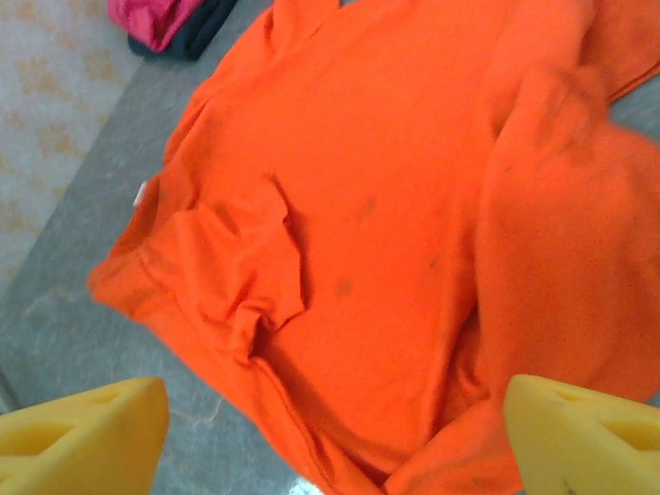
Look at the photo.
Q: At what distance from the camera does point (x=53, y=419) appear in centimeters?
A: 7.1
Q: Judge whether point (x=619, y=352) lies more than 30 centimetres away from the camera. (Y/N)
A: N.
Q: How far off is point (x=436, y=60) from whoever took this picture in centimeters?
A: 31.6
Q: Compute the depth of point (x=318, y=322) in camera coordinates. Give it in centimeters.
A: 27.6
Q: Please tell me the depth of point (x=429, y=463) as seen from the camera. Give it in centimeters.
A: 20.4
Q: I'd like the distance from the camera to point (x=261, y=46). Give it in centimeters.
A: 43.1
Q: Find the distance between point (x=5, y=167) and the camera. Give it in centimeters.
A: 59.8
